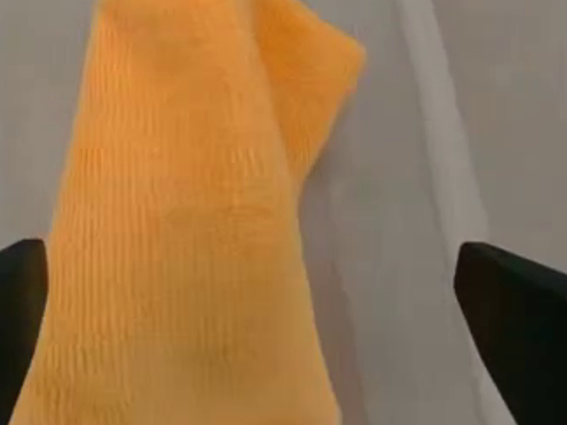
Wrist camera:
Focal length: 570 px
The distance from the camera to pixel 520,410 is 10 cm.
The scene depth at pixel 469,55 is 19 cm.
Of pixel 111,63 and pixel 415,250, the one with the larger depth is pixel 415,250.
The distance between the camera and pixel 30,158 comes out to 16 cm.
The distance from the camera to pixel 16,174 is 16 cm.
